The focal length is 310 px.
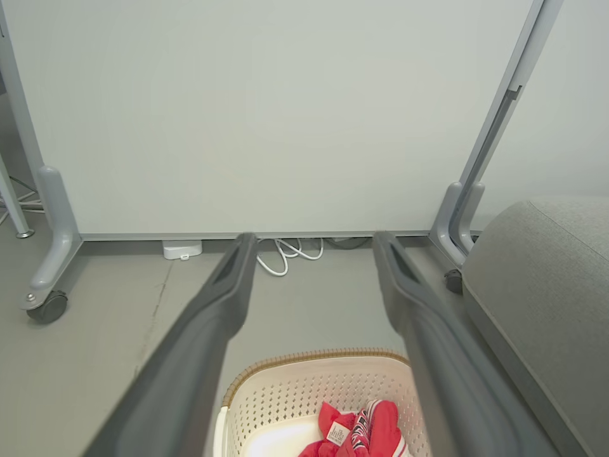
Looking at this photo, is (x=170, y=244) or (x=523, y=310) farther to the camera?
(x=170, y=244)

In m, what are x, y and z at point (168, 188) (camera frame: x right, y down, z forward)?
(-0.302, -0.090, 0.701)

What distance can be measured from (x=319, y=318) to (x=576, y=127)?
86.5cm

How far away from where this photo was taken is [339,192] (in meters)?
0.780

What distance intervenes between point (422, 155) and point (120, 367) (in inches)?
30.97

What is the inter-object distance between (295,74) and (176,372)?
0.635 metres

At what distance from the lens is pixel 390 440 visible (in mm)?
422

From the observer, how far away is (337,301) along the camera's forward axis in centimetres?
75.0

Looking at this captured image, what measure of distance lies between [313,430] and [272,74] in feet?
2.099

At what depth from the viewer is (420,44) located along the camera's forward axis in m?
0.602

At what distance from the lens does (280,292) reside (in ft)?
2.488

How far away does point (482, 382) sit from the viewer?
0.179 ft

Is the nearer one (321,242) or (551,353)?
(551,353)

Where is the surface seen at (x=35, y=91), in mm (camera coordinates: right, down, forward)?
(-482, -246, 551)

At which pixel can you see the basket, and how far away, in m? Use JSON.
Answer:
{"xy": [311, 387], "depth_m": 0.482}

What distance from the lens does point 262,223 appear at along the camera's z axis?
798mm

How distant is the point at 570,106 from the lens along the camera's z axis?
73.1 centimetres

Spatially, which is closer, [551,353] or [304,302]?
[551,353]
